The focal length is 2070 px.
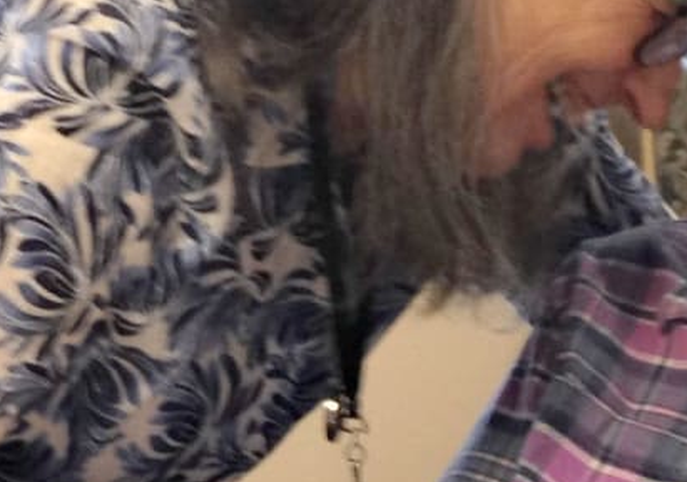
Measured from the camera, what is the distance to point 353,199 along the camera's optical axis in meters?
1.42

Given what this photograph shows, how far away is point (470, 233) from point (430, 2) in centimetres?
19

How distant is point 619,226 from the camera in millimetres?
1776

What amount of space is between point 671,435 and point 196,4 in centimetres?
54

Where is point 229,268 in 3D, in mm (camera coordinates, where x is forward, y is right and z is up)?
(1388, -75, -18)

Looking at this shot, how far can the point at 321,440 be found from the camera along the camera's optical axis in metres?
3.19

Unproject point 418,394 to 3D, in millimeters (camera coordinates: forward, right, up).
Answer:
(3467, 126, -256)

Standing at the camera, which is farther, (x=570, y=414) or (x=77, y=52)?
(x=570, y=414)

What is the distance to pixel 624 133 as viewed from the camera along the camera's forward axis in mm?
3387

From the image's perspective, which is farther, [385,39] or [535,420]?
[535,420]

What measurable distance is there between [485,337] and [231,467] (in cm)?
209

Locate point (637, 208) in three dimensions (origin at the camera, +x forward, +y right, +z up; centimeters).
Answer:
(179, 26, 3)

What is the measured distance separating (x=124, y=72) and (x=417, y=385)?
7.35 ft

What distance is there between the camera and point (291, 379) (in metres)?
1.50

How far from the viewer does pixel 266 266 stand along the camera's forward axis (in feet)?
4.64

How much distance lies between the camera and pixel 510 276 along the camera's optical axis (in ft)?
5.23

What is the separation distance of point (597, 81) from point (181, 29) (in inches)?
11.8

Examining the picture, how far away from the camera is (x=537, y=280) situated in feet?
5.51

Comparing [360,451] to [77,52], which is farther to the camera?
[360,451]

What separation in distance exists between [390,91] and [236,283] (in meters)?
0.17

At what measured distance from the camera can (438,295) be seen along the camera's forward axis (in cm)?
154
